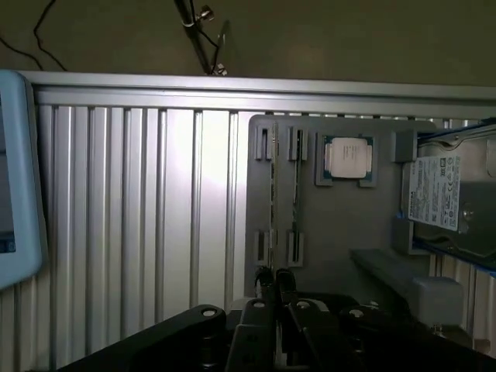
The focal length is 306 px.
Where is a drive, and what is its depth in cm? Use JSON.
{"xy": [449, 198], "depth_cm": 24.8}
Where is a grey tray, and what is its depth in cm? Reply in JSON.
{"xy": [341, 229], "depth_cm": 33.4}
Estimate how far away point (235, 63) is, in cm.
119.5
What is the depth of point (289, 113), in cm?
33.9
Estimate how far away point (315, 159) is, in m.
0.33
